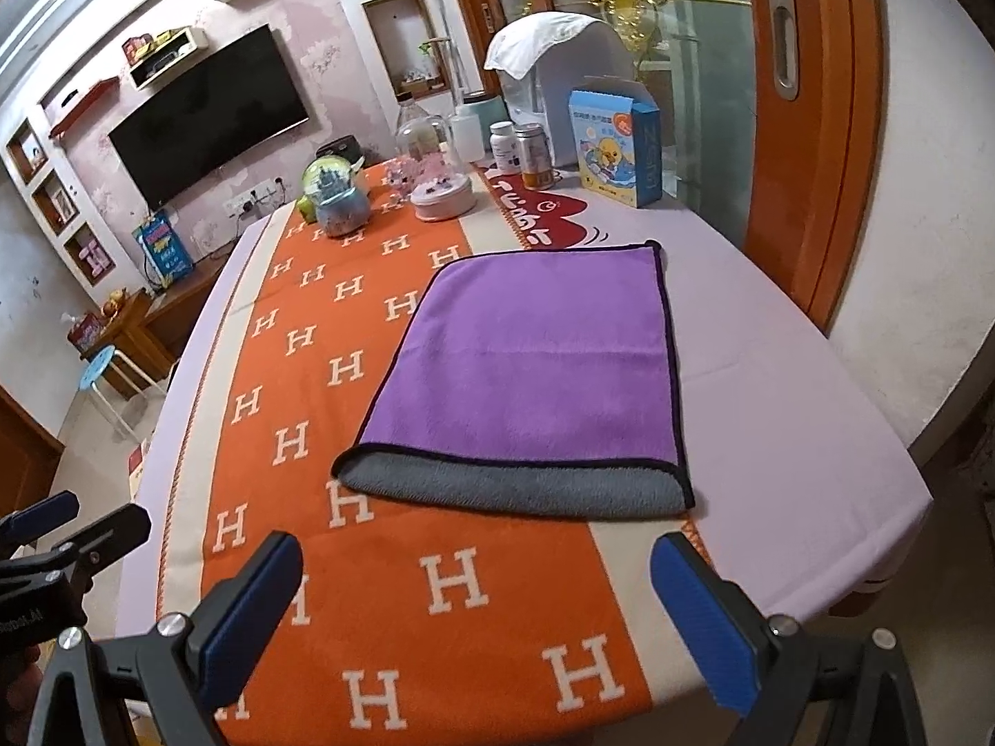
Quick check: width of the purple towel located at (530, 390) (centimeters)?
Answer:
29.4 centimeters
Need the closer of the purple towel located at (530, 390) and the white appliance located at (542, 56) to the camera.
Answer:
the purple towel
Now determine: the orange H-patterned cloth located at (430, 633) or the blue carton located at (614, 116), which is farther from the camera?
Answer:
the blue carton
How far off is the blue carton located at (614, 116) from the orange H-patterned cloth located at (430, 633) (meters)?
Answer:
0.635 meters
